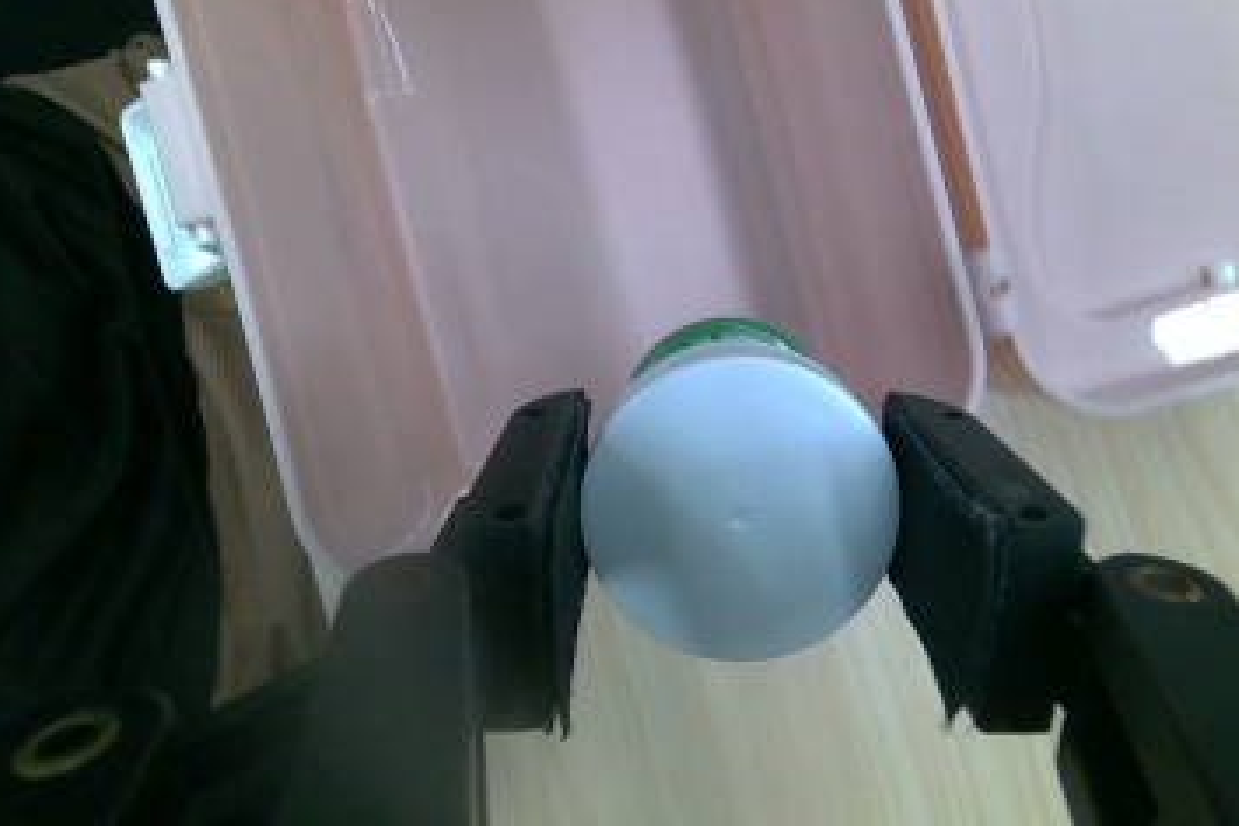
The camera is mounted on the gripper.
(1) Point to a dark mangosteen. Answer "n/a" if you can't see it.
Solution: n/a
